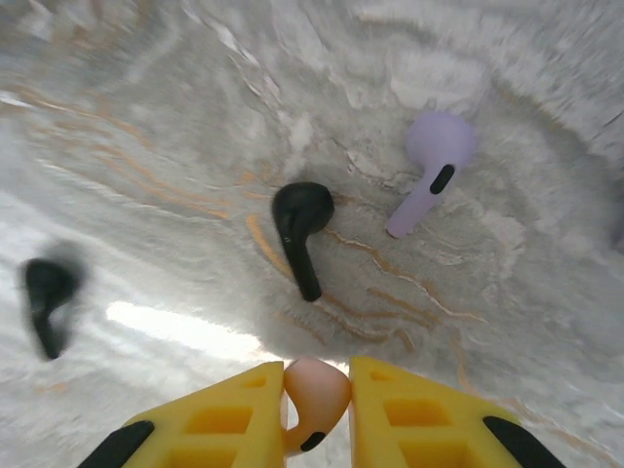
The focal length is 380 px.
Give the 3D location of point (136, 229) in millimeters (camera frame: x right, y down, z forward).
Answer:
(-52, -1, 112)

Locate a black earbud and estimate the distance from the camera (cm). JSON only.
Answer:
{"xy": [298, 229], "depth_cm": 9.7}

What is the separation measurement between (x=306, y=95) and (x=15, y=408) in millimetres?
139

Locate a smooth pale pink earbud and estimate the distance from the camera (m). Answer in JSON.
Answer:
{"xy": [315, 383], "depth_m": 0.083}

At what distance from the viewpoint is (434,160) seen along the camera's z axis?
0.293 feet

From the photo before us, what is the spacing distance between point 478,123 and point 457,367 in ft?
0.224

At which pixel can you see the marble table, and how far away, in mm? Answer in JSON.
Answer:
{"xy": [146, 117], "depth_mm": 106}

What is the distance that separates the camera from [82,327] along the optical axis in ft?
0.390

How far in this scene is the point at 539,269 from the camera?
0.337 ft

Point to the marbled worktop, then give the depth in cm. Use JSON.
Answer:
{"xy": [175, 117], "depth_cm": 10.5}

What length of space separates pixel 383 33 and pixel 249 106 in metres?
0.040

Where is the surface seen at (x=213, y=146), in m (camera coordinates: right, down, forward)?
(-0.028, -0.024, 0.105)

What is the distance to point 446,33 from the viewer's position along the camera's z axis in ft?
0.312

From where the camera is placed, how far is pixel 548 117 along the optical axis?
96mm

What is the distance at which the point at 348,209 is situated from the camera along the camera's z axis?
0.105 m

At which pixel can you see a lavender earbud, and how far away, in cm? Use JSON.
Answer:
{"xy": [436, 156], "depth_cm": 8.9}

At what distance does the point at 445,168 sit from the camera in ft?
0.286

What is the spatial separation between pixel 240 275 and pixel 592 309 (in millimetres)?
98

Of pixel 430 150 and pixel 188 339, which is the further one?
pixel 188 339

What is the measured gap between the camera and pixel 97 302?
0.117 meters
